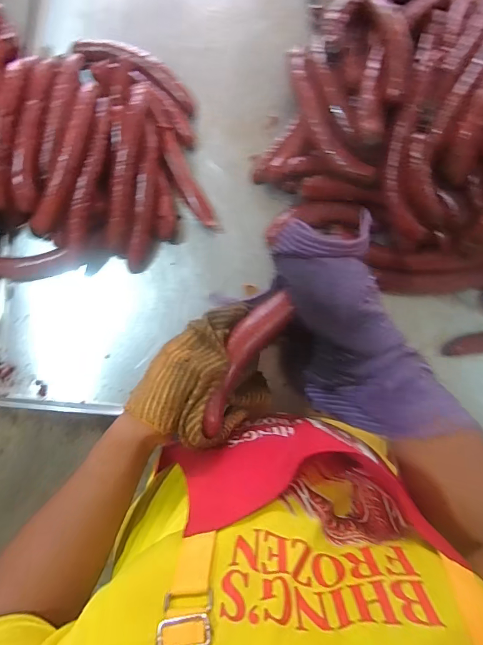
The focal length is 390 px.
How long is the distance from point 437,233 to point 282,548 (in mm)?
540

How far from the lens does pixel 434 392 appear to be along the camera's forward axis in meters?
0.461

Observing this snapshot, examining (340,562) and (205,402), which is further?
(205,402)

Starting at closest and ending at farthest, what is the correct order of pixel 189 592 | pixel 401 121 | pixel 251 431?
1. pixel 189 592
2. pixel 251 431
3. pixel 401 121

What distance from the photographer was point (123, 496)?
43.1 cm

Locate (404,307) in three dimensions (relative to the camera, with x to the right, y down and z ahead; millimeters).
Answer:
(284, -29, 726)

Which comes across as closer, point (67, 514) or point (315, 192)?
point (67, 514)

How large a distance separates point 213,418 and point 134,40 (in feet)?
2.691

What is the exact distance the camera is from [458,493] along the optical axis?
0.440 metres

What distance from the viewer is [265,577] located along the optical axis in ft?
0.910

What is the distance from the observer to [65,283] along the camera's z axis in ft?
2.291

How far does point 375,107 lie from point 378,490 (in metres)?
0.533

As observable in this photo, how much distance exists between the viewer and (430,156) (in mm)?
617

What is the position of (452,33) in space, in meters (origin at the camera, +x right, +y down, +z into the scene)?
(0.325, -0.451, 0.624)

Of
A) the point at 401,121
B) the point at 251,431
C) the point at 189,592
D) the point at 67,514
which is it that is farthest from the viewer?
the point at 401,121

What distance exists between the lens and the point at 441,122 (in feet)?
1.970

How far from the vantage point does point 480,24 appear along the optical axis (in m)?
0.606

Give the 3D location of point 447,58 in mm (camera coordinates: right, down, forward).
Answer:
(309, -401, 608)

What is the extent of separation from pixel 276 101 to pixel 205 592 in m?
0.794

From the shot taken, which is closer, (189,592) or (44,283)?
(189,592)

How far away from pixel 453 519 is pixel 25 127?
0.772 m

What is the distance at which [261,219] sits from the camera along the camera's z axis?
0.724 meters
